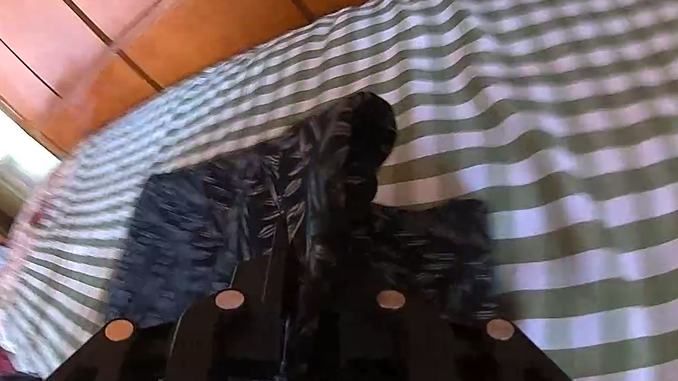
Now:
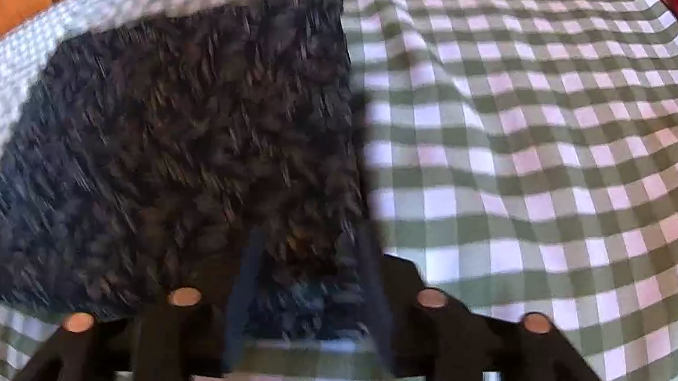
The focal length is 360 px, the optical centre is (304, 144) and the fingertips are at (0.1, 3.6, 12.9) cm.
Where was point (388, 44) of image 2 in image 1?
[550, 212]
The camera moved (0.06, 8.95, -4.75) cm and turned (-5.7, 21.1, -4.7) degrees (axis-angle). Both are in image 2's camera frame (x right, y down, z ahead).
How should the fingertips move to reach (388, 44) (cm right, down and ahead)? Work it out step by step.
Same point in image 1: (550, 212)
Lens distortion: too large to triangulate
Depth by eye: about 22.4 cm
Right of the camera: about 5.5 cm
Down from the camera: about -6.6 cm
From the fingertips = (right, down, depth) - fingertips = (5.5, -6.6, 22.4) - (0.1, 3.6, 12.9) = (5.4, -10.2, 9.5) cm
If I closed now, would that point be between the fingertips? no
